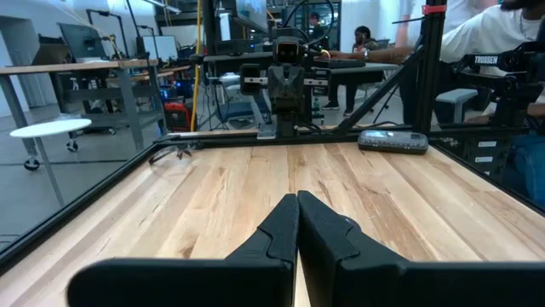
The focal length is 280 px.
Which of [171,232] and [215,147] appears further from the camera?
[215,147]

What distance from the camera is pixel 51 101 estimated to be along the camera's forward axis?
3.860 metres

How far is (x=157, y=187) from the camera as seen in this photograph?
576 mm

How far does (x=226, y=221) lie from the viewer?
451 mm

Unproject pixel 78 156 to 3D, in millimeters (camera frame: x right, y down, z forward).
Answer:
(-2054, 5, 2864)

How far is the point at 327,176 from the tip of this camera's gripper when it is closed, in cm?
48.0

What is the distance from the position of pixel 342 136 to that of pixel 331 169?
19.6 centimetres

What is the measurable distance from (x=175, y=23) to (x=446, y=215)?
185.40 inches

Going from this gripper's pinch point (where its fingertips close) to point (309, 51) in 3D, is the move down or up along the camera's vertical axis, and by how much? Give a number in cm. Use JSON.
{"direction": "up", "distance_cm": 26.6}

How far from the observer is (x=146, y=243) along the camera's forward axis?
408 mm

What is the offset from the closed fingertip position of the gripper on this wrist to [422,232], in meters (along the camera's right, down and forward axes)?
(0.204, 0.091, 0.288)

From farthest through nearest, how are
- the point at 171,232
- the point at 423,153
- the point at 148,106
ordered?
the point at 148,106
the point at 423,153
the point at 171,232

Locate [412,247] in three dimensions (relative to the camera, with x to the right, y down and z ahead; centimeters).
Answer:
(18.6, 12.4, 37.1)

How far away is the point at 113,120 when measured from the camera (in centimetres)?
313.8

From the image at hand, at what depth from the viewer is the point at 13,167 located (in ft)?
9.346

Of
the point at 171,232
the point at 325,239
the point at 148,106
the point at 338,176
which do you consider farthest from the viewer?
the point at 148,106

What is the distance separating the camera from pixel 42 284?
345 mm

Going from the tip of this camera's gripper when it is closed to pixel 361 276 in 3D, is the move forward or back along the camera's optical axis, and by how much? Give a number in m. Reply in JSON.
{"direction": "back", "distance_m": 0.057}

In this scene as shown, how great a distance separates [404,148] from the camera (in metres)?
0.677

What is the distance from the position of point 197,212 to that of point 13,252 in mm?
253

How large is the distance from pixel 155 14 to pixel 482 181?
4797 millimetres

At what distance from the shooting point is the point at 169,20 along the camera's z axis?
163.12 inches

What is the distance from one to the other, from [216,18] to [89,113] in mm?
3002

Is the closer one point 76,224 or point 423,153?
point 76,224

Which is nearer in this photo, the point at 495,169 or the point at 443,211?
the point at 443,211

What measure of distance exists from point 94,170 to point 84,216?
2.414 meters

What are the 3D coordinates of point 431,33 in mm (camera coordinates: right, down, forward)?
(383, -299, 669)
